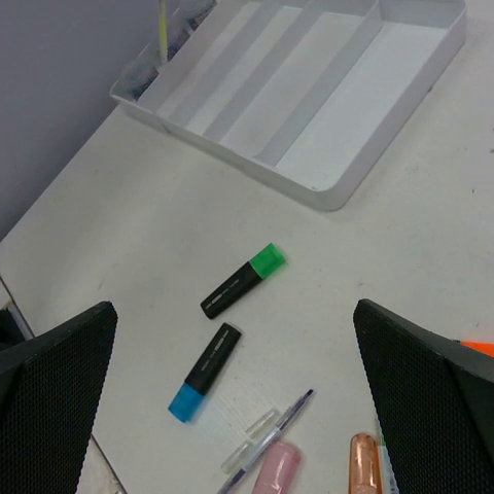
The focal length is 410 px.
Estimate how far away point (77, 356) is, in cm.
11.6
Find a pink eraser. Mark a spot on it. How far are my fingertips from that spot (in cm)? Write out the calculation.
Where the fingertips would meet: pixel (234, 302), depth: about 14.9 cm
Pink eraser: pixel (279, 465), depth: about 34.4 cm
Forward = object depth - fingertip depth = 34.4 - 14.9 = 19.5 cm
Right of the fingertips: about 3.6 cm
Down from the fingertips: about 16.4 cm
Total distance = sqrt(forward^2 + right^2 + down^2) = sqrt(19.5^2 + 3.6^2 + 16.4^2) = 25.7 cm
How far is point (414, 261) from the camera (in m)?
0.38
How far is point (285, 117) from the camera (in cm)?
51.6
